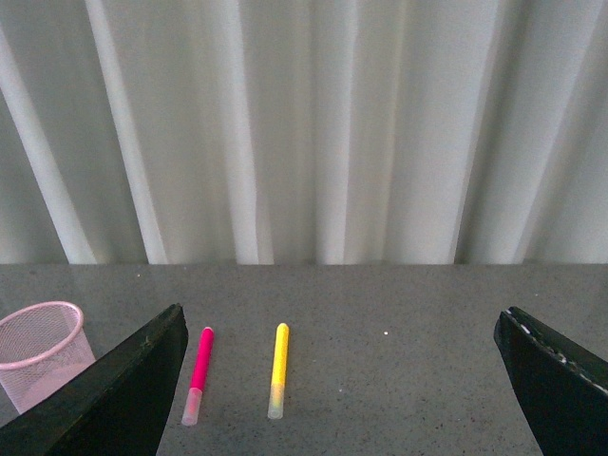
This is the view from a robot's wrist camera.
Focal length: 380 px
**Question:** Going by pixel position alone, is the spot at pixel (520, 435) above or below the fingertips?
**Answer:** below

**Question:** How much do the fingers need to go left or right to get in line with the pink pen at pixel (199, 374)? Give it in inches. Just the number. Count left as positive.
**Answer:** 5.0

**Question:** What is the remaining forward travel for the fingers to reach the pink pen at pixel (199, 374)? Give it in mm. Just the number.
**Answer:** 214

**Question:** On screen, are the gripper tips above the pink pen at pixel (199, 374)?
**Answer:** yes

